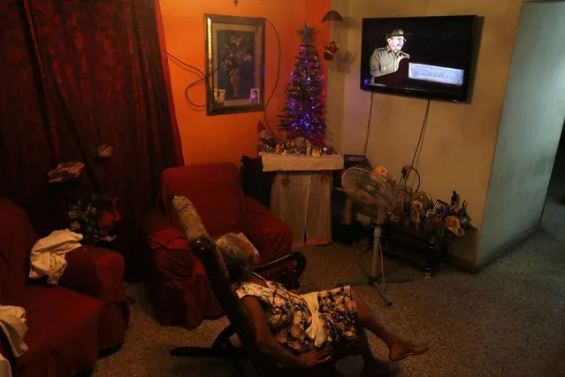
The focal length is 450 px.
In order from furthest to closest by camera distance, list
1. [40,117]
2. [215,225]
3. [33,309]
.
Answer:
1. [215,225]
2. [40,117]
3. [33,309]

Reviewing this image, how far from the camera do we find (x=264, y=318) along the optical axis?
6.78ft

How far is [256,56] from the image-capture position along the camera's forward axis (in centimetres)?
389

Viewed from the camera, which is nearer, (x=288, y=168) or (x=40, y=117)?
(x=40, y=117)

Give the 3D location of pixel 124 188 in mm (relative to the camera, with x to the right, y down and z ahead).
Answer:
(-1177, -3, 3314)

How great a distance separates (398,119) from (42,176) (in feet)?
9.17

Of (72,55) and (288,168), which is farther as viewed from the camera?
(288,168)

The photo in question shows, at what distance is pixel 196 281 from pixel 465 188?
2.20m

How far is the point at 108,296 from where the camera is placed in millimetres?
2582

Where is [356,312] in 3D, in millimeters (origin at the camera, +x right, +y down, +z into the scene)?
(387, 648, 2324)

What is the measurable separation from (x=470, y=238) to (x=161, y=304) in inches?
95.9

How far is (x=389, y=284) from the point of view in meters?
3.46

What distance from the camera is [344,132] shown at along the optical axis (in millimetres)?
4301

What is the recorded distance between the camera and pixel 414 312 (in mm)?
3104

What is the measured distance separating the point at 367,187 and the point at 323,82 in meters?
1.40

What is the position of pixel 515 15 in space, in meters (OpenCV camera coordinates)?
(1.57, -1.17, 3.02)

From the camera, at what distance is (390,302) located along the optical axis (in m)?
3.17

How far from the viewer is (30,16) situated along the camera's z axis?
2.66 m

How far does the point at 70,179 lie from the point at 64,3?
1105mm

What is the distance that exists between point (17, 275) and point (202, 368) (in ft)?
3.80

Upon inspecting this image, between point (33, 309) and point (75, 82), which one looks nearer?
point (33, 309)

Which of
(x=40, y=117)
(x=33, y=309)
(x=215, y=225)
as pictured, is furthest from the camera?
(x=215, y=225)

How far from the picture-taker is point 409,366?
2596 millimetres
